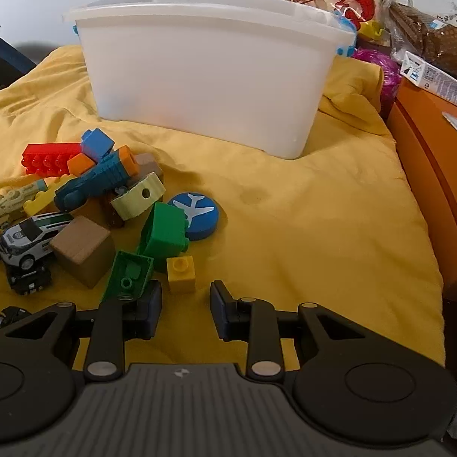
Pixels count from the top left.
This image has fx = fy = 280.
Measured from the camera, the closer of the blue airplane disc at (x=197, y=215) and the small yellow brick at (x=181, y=273) is the small yellow brick.
Measured across, the small yellow brick at (x=181, y=273) comes to 1.5 cm.
In this image, the depth of the wooden cube at (x=84, y=250) is roughly 15.5 cm.
The longest measurement of the small yellow brick at (x=181, y=273) is around 2.2 cm.
